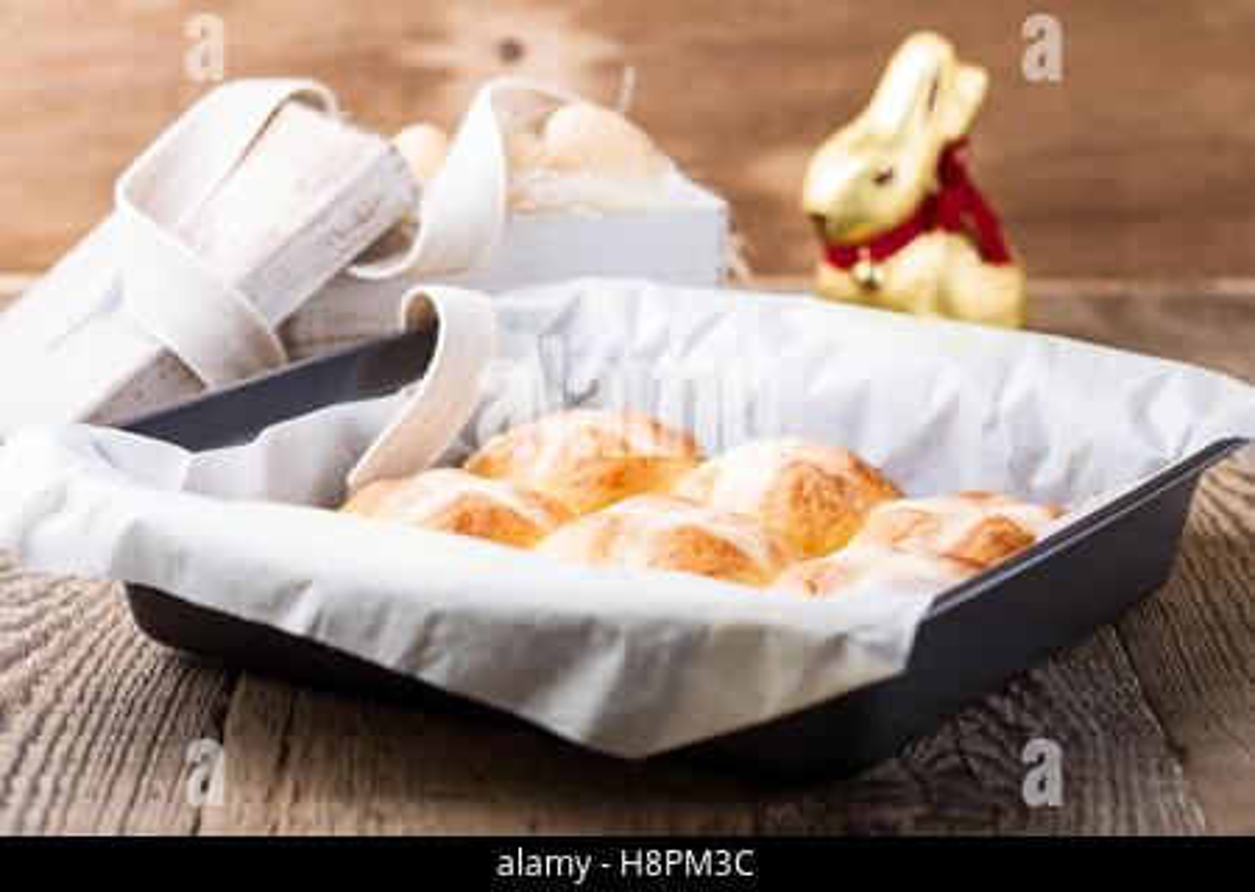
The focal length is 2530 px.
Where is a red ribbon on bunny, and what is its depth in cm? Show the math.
Location: (935, 218)
Edges: (829, 260), (983, 199)
Apparent size = √((983 - 829)² + (260 - 199)²) = 166 px
True size ≈ 7.0 cm
Depth = focal length × true size / apparent size = 2530 × 7.0 / 166 = 106.7 cm
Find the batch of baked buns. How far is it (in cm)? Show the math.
Location: (706, 505)
Edges: (355, 494), (1036, 539)
Apparent size = √((1036 - 355)² + (539 - 494)²) = 682 px
True size ≈ 22.1 cm
Depth = focal length × true size / apparent size = 2530 × 22.1 / 682 = 82.0 cm
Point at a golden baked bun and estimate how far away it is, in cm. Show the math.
Location: (673, 539)
Edges: (545, 539), (790, 553)
Apparent size = √((790 - 545)² + (553 - 539)²) = 245 px
True size ≈ 7.4 cm
Depth = focal length × true size / apparent size = 2530 × 7.4 / 245 = 76.4 cm
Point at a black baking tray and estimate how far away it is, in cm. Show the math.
Location: (790, 742)
Edges: (129, 592), (1150, 592)
Apparent size = 1150 - 129 = 1021 px
True size ≈ 29.1 cm
Depth = focal length × true size / apparent size = 2530 × 29.1 / 1021 = 72.1 cm
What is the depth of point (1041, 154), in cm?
129.4
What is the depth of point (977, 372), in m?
0.883
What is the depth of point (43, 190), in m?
1.304
